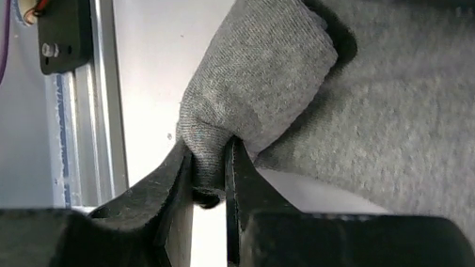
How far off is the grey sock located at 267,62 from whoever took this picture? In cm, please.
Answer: The camera sees the grey sock located at 267,62 at a depth of 12.5 centimeters.
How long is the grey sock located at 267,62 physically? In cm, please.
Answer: The maximum extent of the grey sock located at 267,62 is roughly 7.2 centimeters.
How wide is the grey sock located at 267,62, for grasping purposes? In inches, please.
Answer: The estimated width of the grey sock located at 267,62 is 1.5 inches.
